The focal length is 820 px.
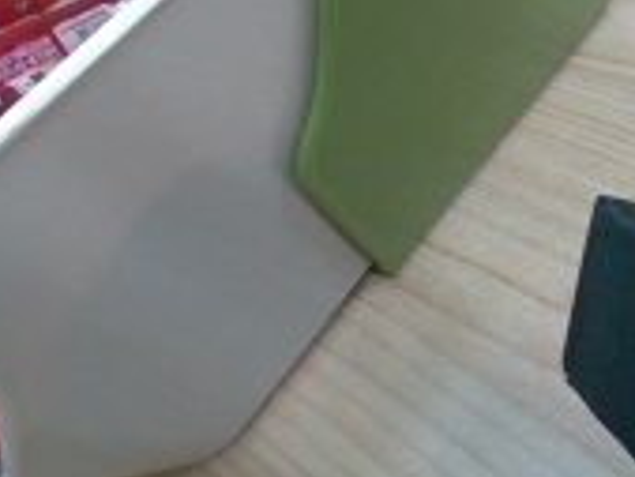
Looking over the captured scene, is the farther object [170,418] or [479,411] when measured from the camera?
[479,411]

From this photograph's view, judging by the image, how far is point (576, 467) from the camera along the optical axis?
0.175 metres

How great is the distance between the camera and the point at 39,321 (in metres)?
0.090

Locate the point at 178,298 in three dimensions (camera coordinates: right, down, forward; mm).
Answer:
(-21, 9, 121)

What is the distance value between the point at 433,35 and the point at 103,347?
3.51 inches

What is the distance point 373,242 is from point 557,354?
0.157ft

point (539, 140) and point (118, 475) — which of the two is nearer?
point (118, 475)

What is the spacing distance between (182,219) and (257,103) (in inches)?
0.73

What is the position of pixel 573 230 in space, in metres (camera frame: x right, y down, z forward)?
(0.060, -0.002, 0.211)

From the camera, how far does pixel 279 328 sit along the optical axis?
0.170 m

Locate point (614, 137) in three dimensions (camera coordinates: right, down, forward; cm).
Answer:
(7.6, -2.7, 22.9)

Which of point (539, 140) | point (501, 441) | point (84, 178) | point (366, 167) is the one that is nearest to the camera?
point (84, 178)

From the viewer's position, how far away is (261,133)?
116 millimetres

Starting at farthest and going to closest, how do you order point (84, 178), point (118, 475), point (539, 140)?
point (539, 140) → point (118, 475) → point (84, 178)

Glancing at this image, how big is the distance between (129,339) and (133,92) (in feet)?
0.133

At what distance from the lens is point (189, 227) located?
111 millimetres

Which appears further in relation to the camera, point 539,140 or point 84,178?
point 539,140

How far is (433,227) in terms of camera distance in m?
0.213

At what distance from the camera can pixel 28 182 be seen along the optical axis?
0.260 ft

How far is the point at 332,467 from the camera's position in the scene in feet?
0.578

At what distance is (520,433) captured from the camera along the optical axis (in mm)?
179

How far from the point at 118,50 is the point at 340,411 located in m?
0.120
